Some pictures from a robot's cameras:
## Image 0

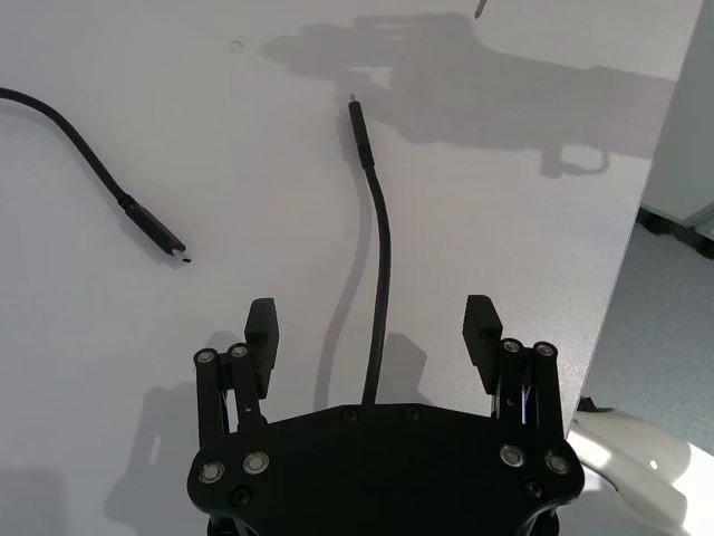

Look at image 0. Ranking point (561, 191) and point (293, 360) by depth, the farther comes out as point (561, 191).
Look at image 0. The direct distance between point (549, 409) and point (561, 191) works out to 152 mm.
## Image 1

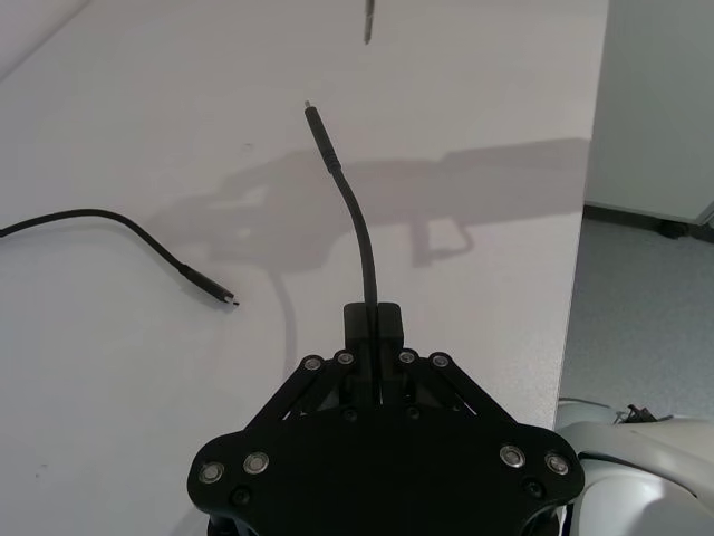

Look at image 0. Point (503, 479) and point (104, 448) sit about 131 mm from each other.
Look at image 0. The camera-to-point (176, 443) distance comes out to 155 mm.
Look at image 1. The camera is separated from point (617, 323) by 1373 mm.
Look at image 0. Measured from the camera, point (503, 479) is 98 mm away.
